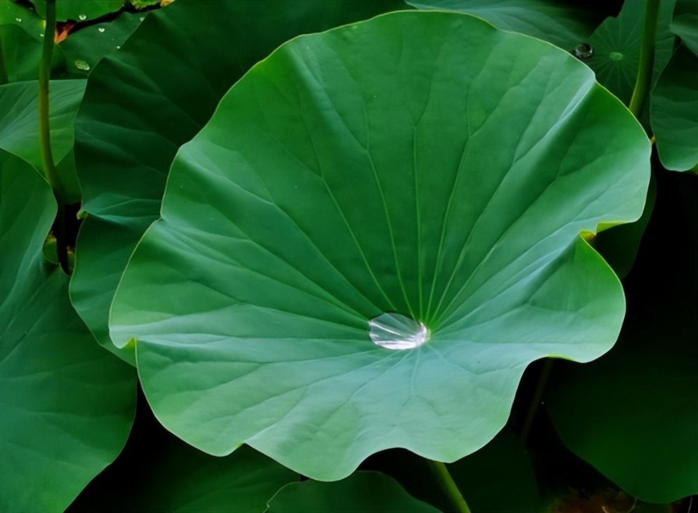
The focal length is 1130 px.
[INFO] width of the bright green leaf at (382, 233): 15.7 inches.
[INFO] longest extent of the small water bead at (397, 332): 1.7 inches.
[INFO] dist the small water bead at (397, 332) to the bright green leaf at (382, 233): 3.0 inches.
